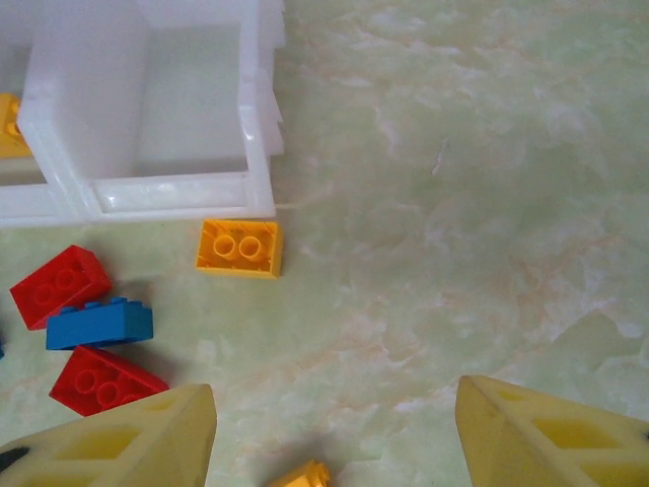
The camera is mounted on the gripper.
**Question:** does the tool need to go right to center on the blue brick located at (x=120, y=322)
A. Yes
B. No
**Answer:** B. No

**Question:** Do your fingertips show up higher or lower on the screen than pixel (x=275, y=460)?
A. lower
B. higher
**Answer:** B. higher

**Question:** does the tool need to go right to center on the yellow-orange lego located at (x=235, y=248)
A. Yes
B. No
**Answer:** B. No

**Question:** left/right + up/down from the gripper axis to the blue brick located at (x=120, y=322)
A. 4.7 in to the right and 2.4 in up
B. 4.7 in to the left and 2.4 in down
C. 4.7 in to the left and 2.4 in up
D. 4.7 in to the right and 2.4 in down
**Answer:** B. 4.7 in to the left and 2.4 in down

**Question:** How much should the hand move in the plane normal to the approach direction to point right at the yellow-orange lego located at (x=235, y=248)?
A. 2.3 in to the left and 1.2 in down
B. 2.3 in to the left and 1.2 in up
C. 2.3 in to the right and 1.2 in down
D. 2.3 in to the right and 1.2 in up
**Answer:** A. 2.3 in to the left and 1.2 in down

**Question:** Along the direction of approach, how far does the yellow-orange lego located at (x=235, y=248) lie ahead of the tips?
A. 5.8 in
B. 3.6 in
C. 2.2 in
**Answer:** A. 5.8 in

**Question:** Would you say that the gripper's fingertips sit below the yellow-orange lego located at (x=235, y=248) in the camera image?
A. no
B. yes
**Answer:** B. yes

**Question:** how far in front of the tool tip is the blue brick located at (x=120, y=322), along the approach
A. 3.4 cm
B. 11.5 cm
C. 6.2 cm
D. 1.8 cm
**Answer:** B. 11.5 cm

